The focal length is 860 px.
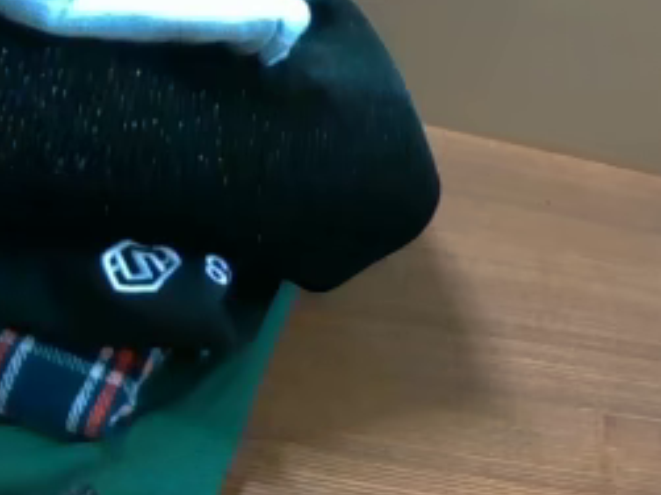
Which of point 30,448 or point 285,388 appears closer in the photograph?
point 30,448

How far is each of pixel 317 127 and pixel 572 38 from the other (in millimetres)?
329

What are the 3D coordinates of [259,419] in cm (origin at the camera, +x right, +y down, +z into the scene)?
(-2.6, 6.8, 35.5)

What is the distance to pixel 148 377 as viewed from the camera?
0.313 m

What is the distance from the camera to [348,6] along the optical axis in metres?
0.430

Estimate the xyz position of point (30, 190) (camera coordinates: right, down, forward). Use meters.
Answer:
(-0.085, -0.017, 0.278)

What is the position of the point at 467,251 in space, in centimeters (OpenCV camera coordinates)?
(7.8, 0.2, 48.0)

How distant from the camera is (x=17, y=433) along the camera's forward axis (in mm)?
306

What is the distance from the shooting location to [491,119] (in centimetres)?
61.2

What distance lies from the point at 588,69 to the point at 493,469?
1.103 ft

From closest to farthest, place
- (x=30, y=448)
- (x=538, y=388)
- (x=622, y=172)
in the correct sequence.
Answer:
(x=30, y=448), (x=538, y=388), (x=622, y=172)

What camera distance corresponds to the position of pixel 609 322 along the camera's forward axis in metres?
0.438

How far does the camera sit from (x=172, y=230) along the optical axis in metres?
0.293

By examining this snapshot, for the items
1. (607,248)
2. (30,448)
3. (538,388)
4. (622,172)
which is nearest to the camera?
(30,448)

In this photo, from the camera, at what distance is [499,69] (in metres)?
0.589

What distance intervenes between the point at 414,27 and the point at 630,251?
215 mm

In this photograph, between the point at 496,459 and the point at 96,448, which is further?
the point at 496,459

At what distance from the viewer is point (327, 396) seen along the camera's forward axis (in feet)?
1.215

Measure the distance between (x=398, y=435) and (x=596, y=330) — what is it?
13.7cm

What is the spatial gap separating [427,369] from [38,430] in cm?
16.0

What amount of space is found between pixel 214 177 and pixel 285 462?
116 millimetres

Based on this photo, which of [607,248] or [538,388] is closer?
[538,388]

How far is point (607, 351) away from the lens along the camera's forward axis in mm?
416
